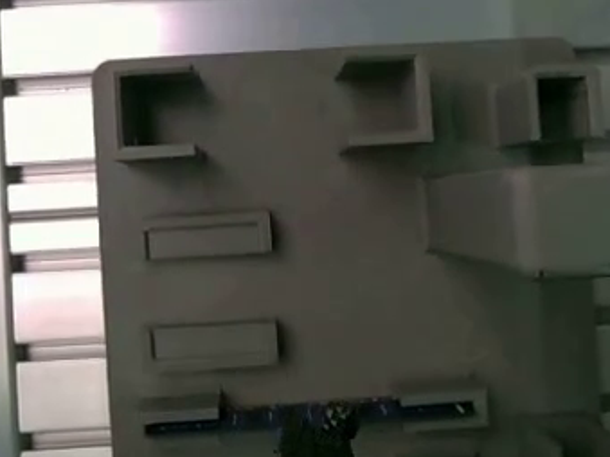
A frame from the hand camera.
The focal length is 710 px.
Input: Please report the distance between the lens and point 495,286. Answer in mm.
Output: Its depth is about 322 mm.
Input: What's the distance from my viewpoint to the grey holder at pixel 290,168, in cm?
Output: The grey holder at pixel 290,168 sits about 31.3 cm away.
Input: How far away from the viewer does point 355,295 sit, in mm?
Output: 318 mm or so.
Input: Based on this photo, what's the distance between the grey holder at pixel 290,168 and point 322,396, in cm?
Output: About 10.1 cm.
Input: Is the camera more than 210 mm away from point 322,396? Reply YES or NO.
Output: YES.
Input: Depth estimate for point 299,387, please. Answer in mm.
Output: Roughly 318 mm.
